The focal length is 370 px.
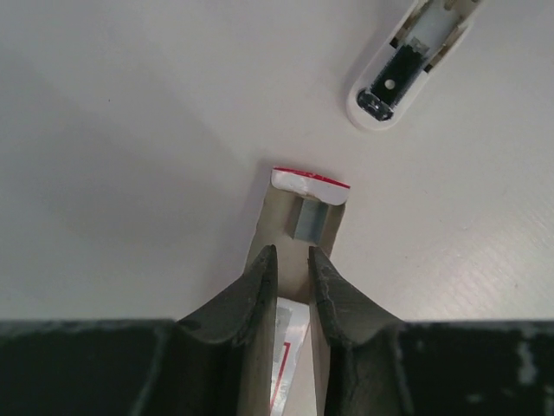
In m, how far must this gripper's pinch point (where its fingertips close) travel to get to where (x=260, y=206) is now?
0.040

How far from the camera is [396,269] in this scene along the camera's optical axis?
0.181m

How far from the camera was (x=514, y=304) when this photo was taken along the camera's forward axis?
0.594 feet

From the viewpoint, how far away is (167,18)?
180 mm

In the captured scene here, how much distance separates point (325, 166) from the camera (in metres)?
0.180

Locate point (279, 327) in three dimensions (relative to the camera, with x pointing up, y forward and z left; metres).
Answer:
(-0.053, 0.167, -0.001)

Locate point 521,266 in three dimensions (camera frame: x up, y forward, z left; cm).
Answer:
(-2.9, 18.1, -12.4)

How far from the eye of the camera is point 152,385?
0.104 feet

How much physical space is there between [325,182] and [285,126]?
0.110 feet

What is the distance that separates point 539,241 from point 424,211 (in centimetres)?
6.2

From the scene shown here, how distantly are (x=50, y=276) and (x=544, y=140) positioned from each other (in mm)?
251

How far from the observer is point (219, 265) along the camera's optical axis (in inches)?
7.16

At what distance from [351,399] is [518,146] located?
0.577 ft

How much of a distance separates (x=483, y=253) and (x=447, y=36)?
0.104 meters

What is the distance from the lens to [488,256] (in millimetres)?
181

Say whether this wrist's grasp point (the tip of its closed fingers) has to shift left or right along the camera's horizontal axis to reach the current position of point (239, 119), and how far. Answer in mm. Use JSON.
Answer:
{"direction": "left", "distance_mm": 24}

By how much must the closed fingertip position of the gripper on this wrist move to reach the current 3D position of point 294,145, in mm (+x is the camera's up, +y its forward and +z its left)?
(49, 31, -3)

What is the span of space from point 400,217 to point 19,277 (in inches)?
7.30

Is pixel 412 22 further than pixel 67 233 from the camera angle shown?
No

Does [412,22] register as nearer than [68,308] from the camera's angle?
Yes

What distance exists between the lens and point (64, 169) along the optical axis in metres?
0.182

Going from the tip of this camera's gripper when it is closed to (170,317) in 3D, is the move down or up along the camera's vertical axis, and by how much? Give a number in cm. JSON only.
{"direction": "down", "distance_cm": 3.4}

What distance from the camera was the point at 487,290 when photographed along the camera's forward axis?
0.181 meters

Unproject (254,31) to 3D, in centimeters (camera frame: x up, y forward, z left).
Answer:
(8.4, 18.0, 1.0)
